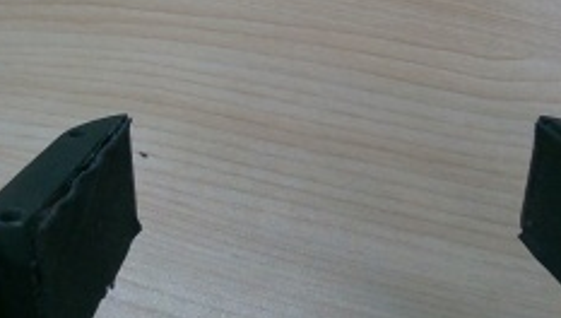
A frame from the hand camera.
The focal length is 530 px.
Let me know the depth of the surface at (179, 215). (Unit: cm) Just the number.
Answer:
15.0
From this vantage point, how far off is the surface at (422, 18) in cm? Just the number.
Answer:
18.9
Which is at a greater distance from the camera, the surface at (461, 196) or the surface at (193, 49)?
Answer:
surface at (193, 49)
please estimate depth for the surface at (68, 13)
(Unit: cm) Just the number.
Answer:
20.3
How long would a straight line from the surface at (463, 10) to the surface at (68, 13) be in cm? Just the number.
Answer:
15.3
